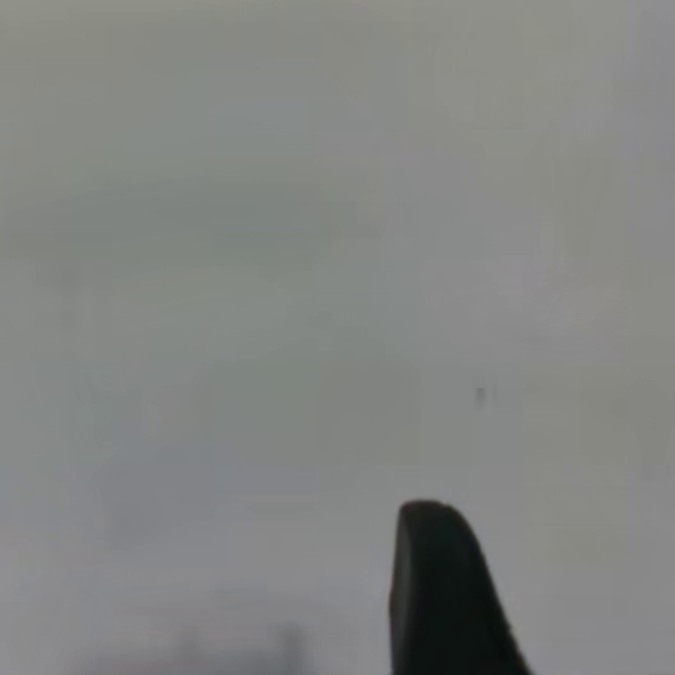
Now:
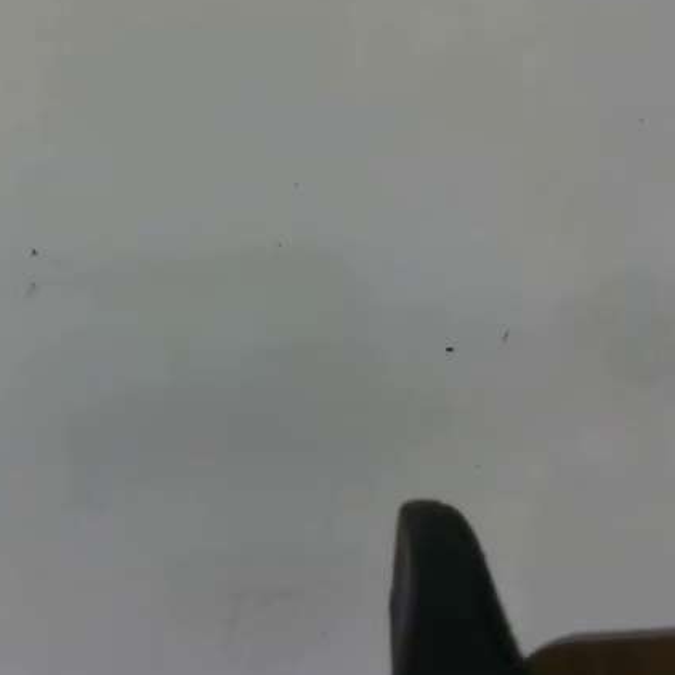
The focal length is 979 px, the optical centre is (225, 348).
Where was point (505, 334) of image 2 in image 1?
[535, 386]
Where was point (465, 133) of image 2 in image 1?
[508, 162]
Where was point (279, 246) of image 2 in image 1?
[314, 284]
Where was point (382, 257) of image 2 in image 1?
[416, 299]
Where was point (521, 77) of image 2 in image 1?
[571, 98]
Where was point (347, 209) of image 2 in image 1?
[383, 245]
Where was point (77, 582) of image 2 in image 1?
[116, 627]
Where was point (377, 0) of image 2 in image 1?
[425, 2]
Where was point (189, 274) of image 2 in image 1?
[224, 314]
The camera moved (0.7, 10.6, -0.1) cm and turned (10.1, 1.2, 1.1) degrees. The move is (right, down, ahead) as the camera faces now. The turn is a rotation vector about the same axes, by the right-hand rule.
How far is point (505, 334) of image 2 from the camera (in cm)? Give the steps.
Same point in image 1: (535, 386)
Lens distortion: small
Without the rotation = (535, 386) rotated by (-10.1, -1.2, -1.1) degrees = (521, 555)
Parallax in y = 555 - 334 = 221 px
Pixels from centre = 555 - 348 = 207 px
Depth = (focal length * move down - pixels from centre * move ahead) / parallax = (979 * 10.6 - 207 * (-0.1)) / 221 = (10377.4 - (-20.7)) / 221 = 10398.1 / 221 = 47.1 cm
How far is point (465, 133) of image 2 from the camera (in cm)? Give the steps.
Same point in image 1: (508, 162)
Lens distortion: small
Without the rotation = (508, 162) rotated by (-10.1, -1.2, -1.1) degrees = (479, 332)
Parallax in y = 332 - 133 = 199 px
Pixels from centre = 332 - 348 = -16 px
Depth = (focal length * move down - pixels from centre * move ahead) / parallax = (979 * 10.6 - (-16) * (-0.1)) / 199 = (10377.4 - 1.6) / 199 = 10375.8 / 199 = 52.1 cm
